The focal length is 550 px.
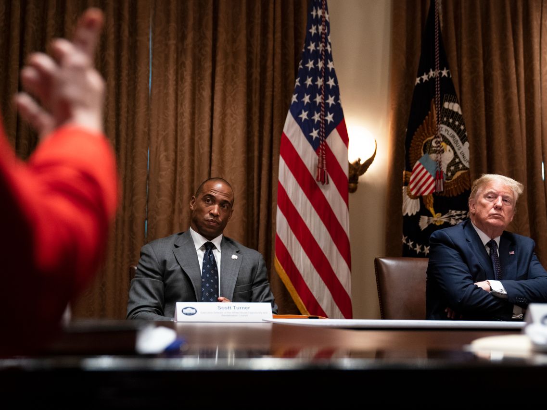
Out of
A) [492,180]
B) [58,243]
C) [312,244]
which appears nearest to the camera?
[58,243]

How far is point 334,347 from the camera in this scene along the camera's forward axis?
3.04 ft

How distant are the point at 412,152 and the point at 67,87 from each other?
4.10 m

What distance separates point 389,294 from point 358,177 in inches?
67.0

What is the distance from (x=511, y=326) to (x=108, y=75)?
3.67 m

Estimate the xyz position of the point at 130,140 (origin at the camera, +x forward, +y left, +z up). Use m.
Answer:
(4.41, 1.15, 0.52)

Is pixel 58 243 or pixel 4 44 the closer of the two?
pixel 58 243

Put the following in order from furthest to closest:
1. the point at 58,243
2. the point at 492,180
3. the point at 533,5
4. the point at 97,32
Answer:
the point at 533,5 → the point at 492,180 → the point at 97,32 → the point at 58,243

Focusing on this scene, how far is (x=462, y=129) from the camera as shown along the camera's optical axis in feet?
14.3

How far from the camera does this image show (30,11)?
14.1 ft

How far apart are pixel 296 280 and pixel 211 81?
1.79 meters

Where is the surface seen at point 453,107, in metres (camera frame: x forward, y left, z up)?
(4.41, -1.45, 0.78)

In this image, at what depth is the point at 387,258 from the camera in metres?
3.32

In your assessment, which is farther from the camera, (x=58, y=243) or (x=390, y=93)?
(x=390, y=93)

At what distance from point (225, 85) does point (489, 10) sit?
2.44 m

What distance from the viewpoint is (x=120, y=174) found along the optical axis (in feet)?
14.2

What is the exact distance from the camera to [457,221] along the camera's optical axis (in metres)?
4.23

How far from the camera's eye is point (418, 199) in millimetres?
4329

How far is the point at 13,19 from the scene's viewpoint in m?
4.26

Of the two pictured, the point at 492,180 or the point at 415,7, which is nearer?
the point at 492,180

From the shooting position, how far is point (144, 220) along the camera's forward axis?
14.2 feet

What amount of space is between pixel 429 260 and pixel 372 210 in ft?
5.48

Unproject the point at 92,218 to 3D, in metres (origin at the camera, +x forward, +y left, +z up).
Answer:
(0.48, 0.16, -0.01)
